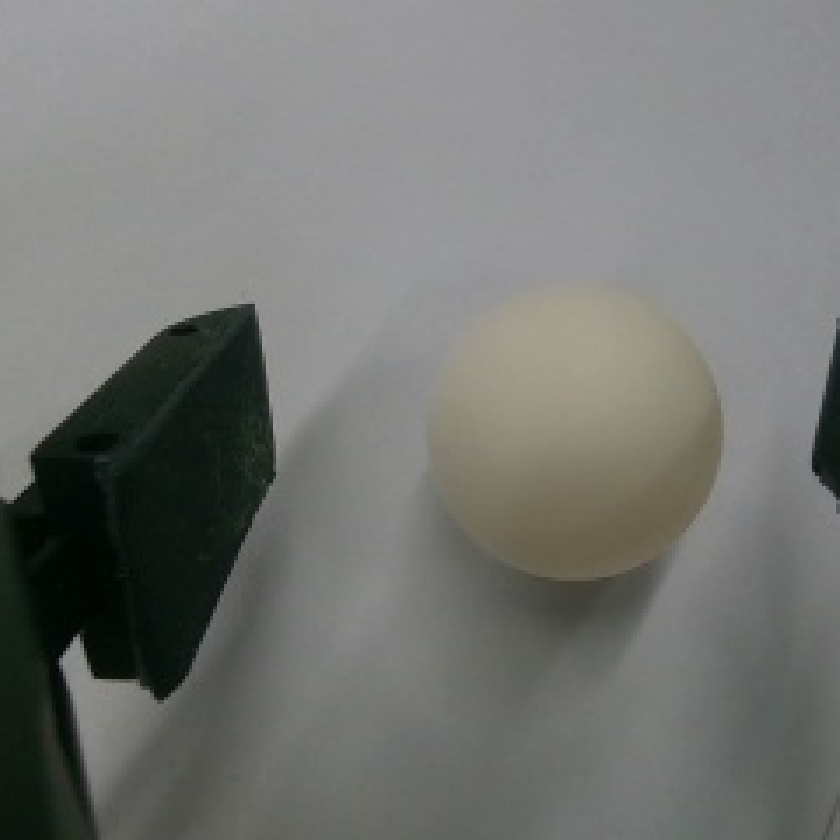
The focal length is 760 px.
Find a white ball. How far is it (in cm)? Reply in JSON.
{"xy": [575, 421], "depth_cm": 8.7}
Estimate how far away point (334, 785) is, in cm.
10.0
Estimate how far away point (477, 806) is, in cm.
10.2
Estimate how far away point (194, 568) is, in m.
0.083
